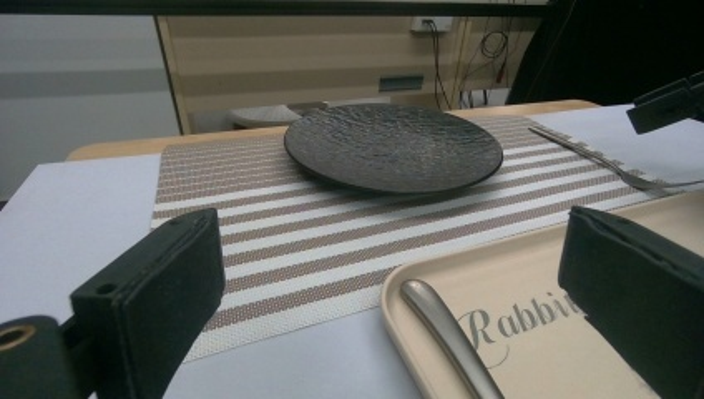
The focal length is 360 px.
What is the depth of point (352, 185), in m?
0.273
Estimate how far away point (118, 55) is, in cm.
110.5
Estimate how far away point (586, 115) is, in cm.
51.2
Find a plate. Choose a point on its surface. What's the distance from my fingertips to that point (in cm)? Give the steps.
Where the fingertips would meet: at (385, 219), depth ≈ 11.2 cm
Plate: at (394, 148), depth ≈ 35.9 cm
Forward = object depth - fingertip depth = 35.9 - 11.2 = 24.7 cm
Right of the fingertips ≈ 3.2 cm
Down from the fingertips ≈ -5.6 cm
Distance = √(forward² + right² + down²) = √(24.7² + 3.2² + (-5.6)²) = 25.5 cm
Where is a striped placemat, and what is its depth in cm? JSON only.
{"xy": [319, 236], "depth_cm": 25.0}
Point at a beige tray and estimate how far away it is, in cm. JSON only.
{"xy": [548, 361], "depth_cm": 17.2}
